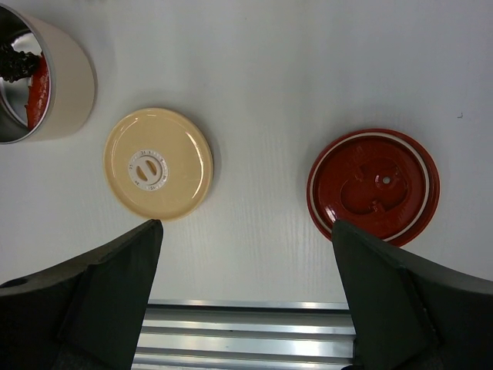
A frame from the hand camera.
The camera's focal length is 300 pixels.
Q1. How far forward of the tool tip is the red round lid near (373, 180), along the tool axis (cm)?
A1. 10.5 centimeters ahead.

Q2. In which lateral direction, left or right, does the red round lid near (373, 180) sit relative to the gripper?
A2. right

